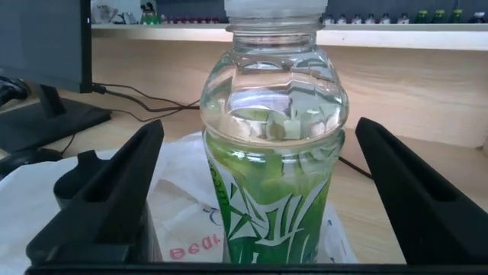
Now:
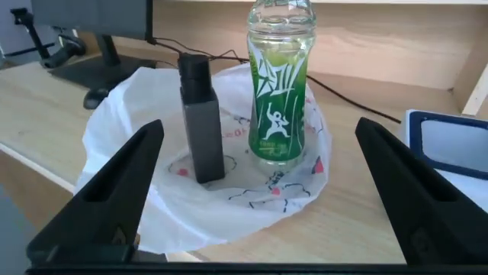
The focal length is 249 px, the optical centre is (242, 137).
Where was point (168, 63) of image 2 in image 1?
[129, 112]
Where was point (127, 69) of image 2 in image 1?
[70, 123]
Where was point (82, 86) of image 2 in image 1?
[1, 149]
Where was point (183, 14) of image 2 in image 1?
[147, 54]
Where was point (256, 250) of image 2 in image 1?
out of view
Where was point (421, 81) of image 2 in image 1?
[440, 136]
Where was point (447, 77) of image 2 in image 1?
[474, 133]
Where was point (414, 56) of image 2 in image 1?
[430, 107]
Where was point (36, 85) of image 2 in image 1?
out of view
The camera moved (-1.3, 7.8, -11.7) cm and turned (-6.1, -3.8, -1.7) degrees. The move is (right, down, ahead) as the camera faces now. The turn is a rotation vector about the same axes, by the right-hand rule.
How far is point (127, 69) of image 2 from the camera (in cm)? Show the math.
Match in image 1: (70, 123)
Lens distortion: small
With the camera's turn undone = (70, 123) rotated by (6.1, 3.8, 1.7) degrees = (92, 93)
Shift in x = 92 - 127 = -35 px
Pixels from centre = 92 - 242 = -150 px
Depth = (focal length * move right - pixels from centre * move ahead) / shift = (249 * (-1.3) - (-150) * (-11.7)) / (-35) = (-323.7 - 1755) / (-35) = -2078.7 / (-35) = 59.4 cm
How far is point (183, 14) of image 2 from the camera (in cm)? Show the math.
Match in image 1: (147, 54)
Lens distortion: small
With the camera's turn undone = (147, 54) rotated by (6.1, 3.8, 1.7) degrees = (165, 23)
Shift in x = 165 - 183 = -18 px
Pixels from centre = 165 - 242 = -77 px
Depth = (focal length * move right - pixels from centre * move ahead) / shift = (249 * (-1.3) - (-77) * (-11.7)) / (-18) = (-323.7 - 900.9) / (-18) = -1224.6 / (-18) = 68.0 cm
